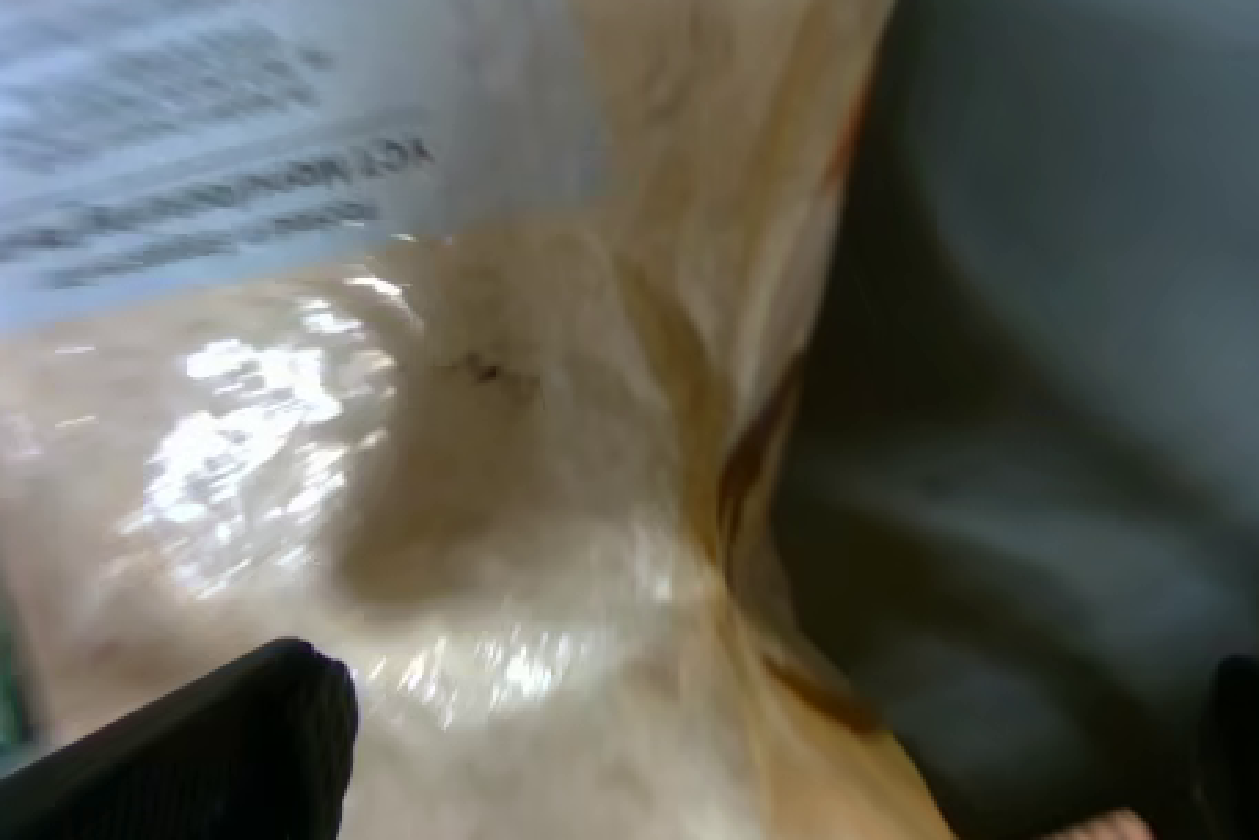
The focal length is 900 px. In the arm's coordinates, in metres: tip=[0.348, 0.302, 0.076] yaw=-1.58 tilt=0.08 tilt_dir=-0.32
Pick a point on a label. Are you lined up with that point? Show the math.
Label: pixel (224, 86)
Going straight down, the gripper lands at: (751, 496)
Gap right in the picture: about -0.068 m
Gap up in the picture: about 0.059 m
Picture right, in the arm's axes = (cos(yaw), sin(yaw)) = (cos(-1.58), sin(-1.58)) = (-0.009, -1.000)
Picture up, in the arm's axes = (-sin(yaw), cos(yaw)) = (1.000, -0.009)
Move = gap right * picture right + gap up * picture up = -0.068 * (-0.009, -1.000) + 0.059 * (1.000, -0.009) = (0.060, 0.067) m
Goal = tip + move = (0.348, 0.302) + (0.060, 0.067) = (0.408, 0.369) m
Length of the move = sqrt(0.060^2 + 0.067^2) = 0.090 m
Lined up (within 0.02 m)? 0.090 >= 0.02, so no
